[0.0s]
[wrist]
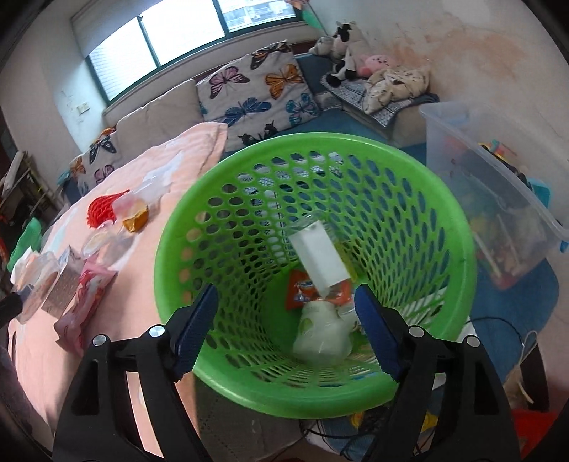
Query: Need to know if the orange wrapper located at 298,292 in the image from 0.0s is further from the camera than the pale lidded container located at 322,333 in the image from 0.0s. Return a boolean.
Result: True
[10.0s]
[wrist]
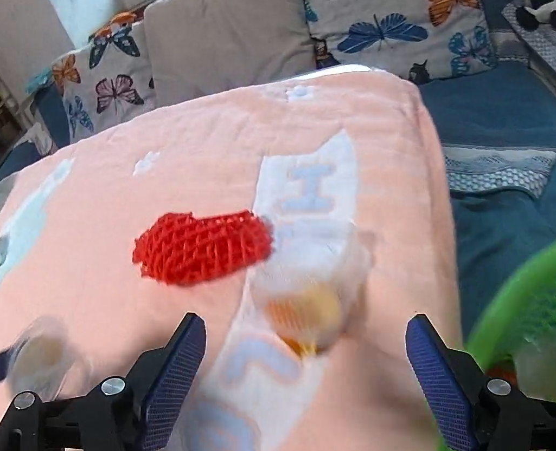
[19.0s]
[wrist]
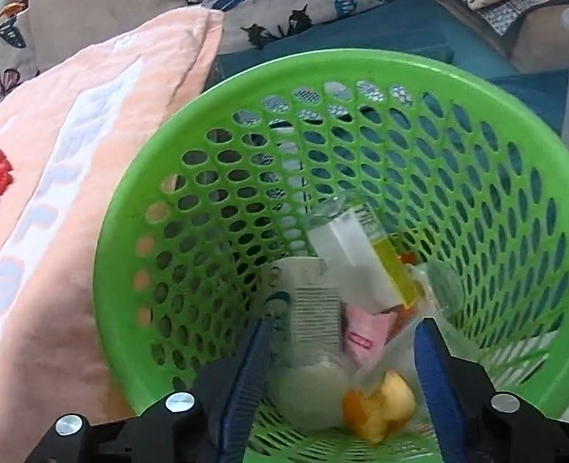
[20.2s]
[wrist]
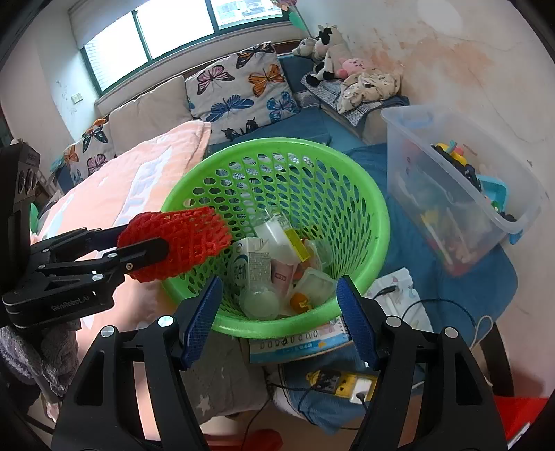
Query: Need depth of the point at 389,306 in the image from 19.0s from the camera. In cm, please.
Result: 30.5
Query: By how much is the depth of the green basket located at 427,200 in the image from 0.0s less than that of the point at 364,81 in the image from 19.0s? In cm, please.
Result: 8.2
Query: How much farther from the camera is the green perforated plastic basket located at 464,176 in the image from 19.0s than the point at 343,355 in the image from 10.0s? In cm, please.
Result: 6.9
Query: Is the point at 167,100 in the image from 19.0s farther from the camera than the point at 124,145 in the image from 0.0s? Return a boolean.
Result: False
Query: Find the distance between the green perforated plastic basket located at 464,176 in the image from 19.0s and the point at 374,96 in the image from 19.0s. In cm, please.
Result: 8.8
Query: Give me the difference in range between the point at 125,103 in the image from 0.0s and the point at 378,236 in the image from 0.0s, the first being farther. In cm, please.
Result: 108.3
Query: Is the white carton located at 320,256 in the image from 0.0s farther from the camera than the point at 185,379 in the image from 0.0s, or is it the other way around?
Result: white carton located at 320,256 in the image from 0.0s
